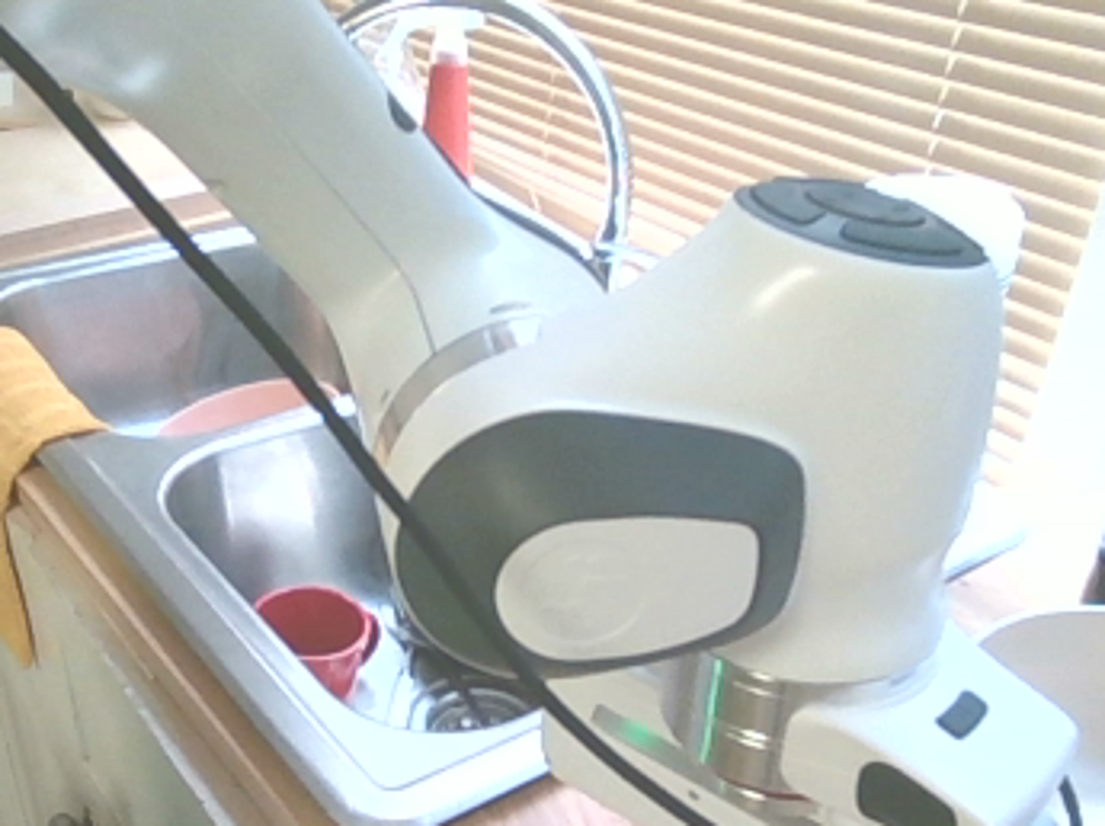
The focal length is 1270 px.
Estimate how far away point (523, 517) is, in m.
0.317
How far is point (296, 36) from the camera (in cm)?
35.6
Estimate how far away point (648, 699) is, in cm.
46.0
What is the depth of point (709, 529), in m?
0.323
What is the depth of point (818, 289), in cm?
31.6
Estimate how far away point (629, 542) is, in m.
0.324
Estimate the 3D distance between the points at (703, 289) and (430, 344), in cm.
8.1
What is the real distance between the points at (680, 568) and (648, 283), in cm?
7.6
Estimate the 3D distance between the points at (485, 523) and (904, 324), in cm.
11.6
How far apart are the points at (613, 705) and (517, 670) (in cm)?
13.6
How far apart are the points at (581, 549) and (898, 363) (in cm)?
9.3
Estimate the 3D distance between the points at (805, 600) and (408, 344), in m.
0.138
